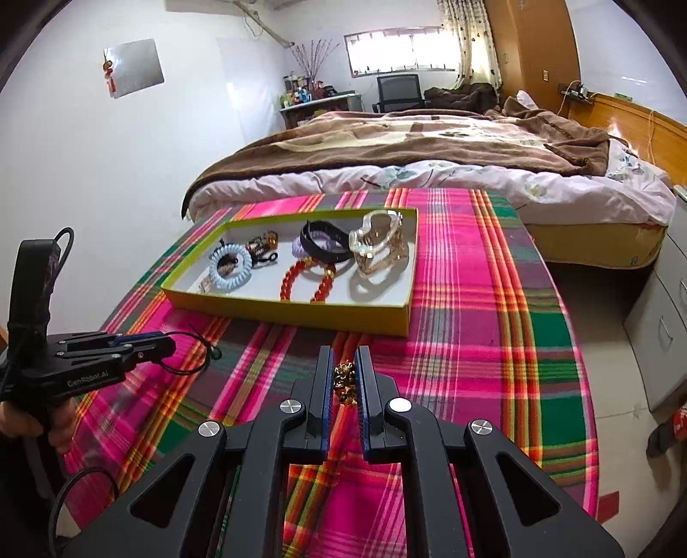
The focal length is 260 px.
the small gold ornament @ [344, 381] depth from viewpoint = 120 mm
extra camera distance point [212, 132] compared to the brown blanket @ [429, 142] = 696 mm
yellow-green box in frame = yes
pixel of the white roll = white roll not visible
